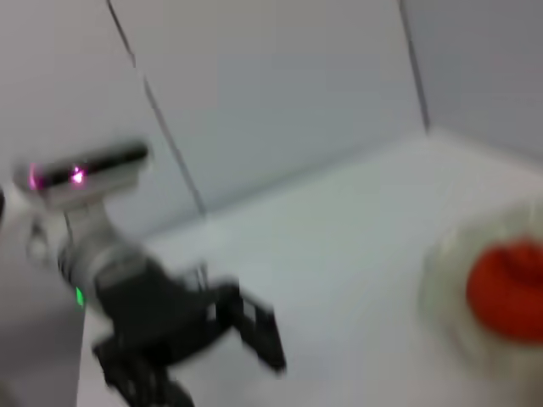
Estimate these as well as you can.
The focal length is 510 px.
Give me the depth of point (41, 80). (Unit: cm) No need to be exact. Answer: Somewhere near 70 centimeters.
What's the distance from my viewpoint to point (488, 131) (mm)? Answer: Approximately 708 millimeters.
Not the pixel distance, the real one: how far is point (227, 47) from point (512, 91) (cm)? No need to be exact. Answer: Somewhere around 39 centimeters.
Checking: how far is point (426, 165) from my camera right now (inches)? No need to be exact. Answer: Roughly 31 inches.
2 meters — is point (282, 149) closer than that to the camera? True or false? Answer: True.
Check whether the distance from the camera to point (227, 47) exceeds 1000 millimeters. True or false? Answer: False.
